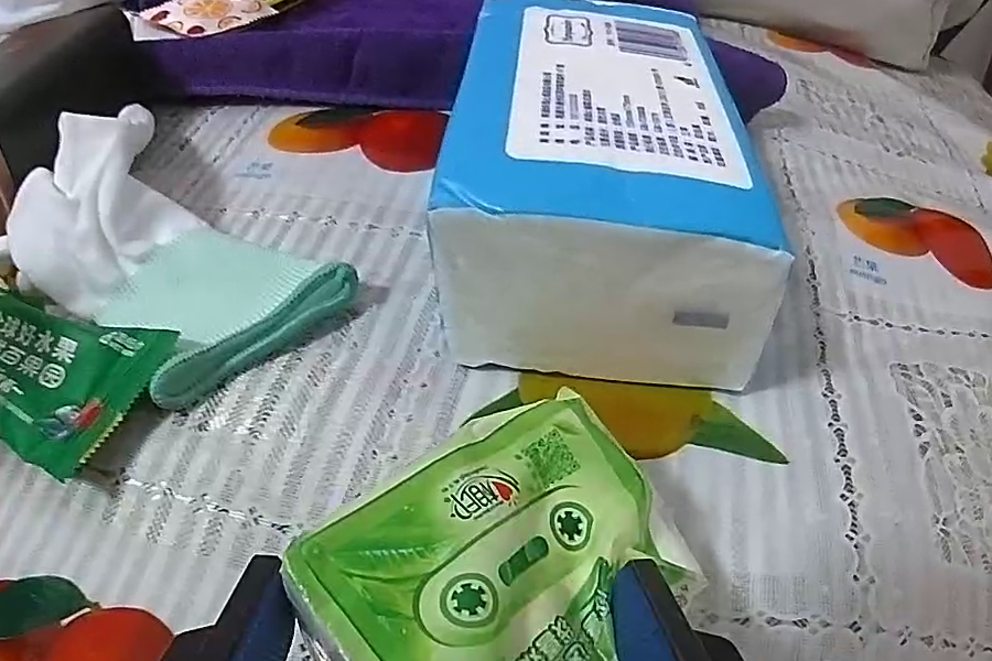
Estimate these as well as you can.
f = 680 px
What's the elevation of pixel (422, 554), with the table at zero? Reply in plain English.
Measured up from the table, pixel (422, 554) is at 0.040 m.
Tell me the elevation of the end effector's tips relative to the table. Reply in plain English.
The fingertips are 0.019 m off the table.
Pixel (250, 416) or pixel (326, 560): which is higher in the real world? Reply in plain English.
Of pixel (250, 416) and pixel (326, 560), pixel (326, 560) is higher.
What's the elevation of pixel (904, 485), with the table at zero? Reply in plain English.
Measured up from the table, pixel (904, 485) is at 0.000 m.
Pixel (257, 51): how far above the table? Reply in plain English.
Pixel (257, 51) is 0.032 m above the table.
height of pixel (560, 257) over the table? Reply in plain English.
Measured up from the table, pixel (560, 257) is at 0.042 m.
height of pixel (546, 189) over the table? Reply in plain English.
Pixel (546, 189) is 0.056 m above the table.
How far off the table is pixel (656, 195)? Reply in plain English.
Pixel (656, 195) is 0.056 m above the table.
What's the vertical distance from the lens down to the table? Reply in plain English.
The lens's height over the table is 0.142 m.
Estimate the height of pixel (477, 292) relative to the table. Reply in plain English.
Relative to the table, the height of pixel (477, 292) is 0.029 m.
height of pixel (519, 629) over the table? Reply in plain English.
Measured up from the table, pixel (519, 629) is at 0.035 m.
